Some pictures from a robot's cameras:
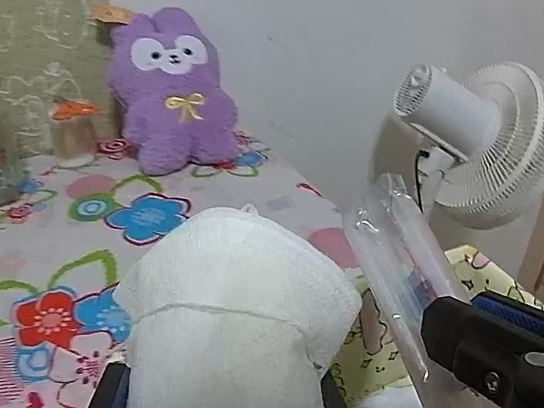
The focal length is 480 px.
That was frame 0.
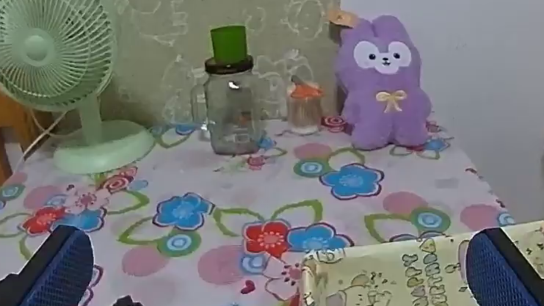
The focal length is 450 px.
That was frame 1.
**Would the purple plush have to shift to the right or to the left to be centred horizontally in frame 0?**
Right.

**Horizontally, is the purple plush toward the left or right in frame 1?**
Right.

